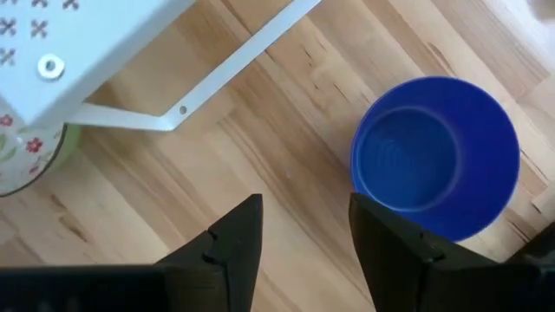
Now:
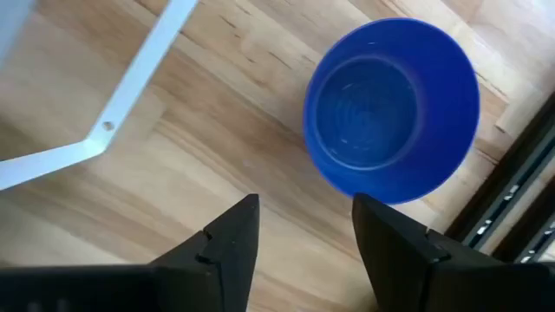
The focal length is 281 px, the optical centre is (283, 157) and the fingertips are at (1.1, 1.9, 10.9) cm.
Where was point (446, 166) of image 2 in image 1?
[477, 221]
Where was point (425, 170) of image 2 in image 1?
[455, 221]
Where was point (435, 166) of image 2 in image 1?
[466, 220]
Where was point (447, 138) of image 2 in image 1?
[482, 198]
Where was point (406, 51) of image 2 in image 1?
[455, 109]
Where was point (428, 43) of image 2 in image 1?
[477, 108]
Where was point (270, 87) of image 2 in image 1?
[326, 113]
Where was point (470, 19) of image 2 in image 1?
[519, 99]
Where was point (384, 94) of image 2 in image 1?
[427, 145]
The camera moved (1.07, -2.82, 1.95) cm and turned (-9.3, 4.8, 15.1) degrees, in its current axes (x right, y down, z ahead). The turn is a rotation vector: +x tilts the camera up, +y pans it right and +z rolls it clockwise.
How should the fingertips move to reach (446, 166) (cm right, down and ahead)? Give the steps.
Match in image 1: (477, 221)
Lens distortion: small
Without the rotation = (477, 221) rotated by (9.3, -4.8, -15.1) degrees = (446, 127)
Shift in y = 127 - 166 = -39 px
Pixels from centre = 127 - 157 = -30 px
Depth = (focal length × move down - pixels from centre × move ahead) / shift = (281 × (-2.82) - (-30) × 1.95) / (-39) = (-792.42 - (-58.5)) / (-39) = -733.92 / (-39) = 18.8 cm
Right of the camera = (x - centre x) × depth / focal length = (446 - 283) × 18.8 / 281 = 10.9 cm
Down from the camera = (y - centre y) × depth / focal length = (166 - 157) × 18.8 / 281 = 0.6 cm
Offset = (right, down, depth) - fingertips = (10.9, 0.6, 18.8) - (1.1, 1.9, 10.9) = (9.8, -1.3, 7.9) cm
Between the fingers? no
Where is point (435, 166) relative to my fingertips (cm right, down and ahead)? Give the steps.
Match in image 1: (466, 220)
Lens distortion: small
Without the rotation = (466, 220) rotated by (9.3, -4.8, -15.1) degrees = (436, 128)
Shift in y = 128 - 166 = -38 px
Pixels from centre = 128 - 157 = -29 px
Depth = (focal length × move down - pixels from centre × move ahead) / shift = (281 × (-2.82) - (-29) × 1.95) / (-38) = (-792.42 - (-56.55)) / (-38) = -735.87 / (-38) = 19.4 cm
Right of the camera = (x - centre x) × depth / focal length = (435 - 283) × 19.4 / 281 = 10.5 cm
Down from the camera = (y - centre y) × depth / focal length = (166 - 157) × 19.4 / 281 = 0.6 cm
Offset = (right, down, depth) - fingertips = (10.5, 0.6, 19.4) - (1.1, 1.9, 10.9) = (9.4, -1.3, 8.5) cm
Between the fingers? no
